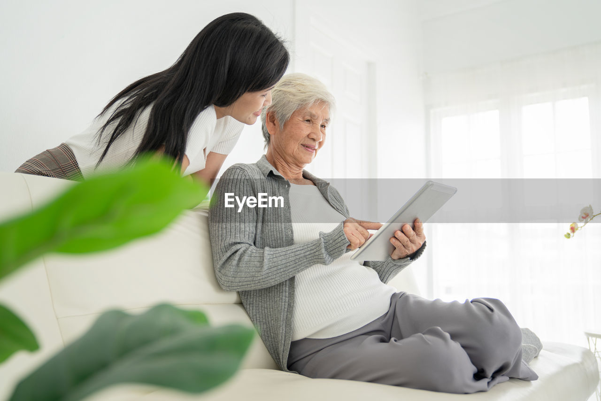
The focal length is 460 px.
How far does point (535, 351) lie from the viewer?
1.40m

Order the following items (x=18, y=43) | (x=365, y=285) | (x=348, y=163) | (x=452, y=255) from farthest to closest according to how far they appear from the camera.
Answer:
(x=452, y=255) > (x=348, y=163) > (x=18, y=43) > (x=365, y=285)

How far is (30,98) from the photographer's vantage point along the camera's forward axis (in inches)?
62.1

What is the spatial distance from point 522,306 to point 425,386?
3232 mm

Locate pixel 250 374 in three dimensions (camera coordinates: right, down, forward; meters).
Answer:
(-0.12, 0.40, 1.07)

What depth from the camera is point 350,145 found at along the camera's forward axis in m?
3.57

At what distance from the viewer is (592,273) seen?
3521mm

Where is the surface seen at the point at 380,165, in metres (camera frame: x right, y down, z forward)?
(0.66, -0.29, 3.82)

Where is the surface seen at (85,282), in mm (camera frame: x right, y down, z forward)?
(-439, 169, 943)

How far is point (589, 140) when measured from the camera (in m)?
3.66

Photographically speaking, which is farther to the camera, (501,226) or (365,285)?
(501,226)

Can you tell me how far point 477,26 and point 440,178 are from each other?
1.41 metres

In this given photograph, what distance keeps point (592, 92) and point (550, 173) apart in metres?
0.71

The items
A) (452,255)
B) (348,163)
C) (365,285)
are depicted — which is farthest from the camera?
(452,255)

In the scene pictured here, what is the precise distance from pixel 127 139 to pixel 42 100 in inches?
22.1

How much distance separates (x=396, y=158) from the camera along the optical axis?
408 centimetres

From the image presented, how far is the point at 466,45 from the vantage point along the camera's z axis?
4.24 metres

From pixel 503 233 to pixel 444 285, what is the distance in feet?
2.26

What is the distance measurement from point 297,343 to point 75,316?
56 cm

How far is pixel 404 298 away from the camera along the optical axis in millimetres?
1294

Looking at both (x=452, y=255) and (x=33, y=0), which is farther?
(x=452, y=255)

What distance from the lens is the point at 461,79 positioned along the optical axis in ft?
14.0

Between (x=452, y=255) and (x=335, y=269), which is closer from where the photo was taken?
(x=335, y=269)
